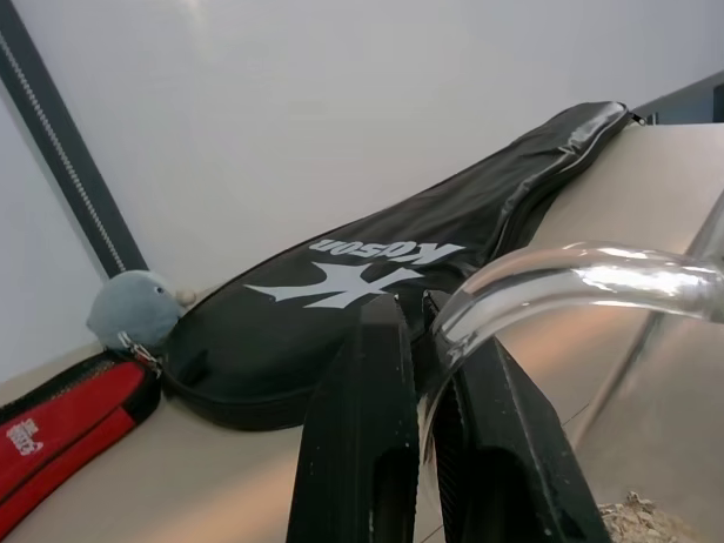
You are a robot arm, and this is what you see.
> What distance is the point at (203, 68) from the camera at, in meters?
The depth is 0.648 m.
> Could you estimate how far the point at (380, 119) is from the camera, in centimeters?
Close to 79.4 cm.
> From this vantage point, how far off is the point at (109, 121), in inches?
It's about 23.9 in away.
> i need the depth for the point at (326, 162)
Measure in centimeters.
It's 76.2 cm away.
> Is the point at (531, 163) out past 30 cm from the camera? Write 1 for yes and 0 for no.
1
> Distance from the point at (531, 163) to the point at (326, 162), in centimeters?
38.0 cm or so.
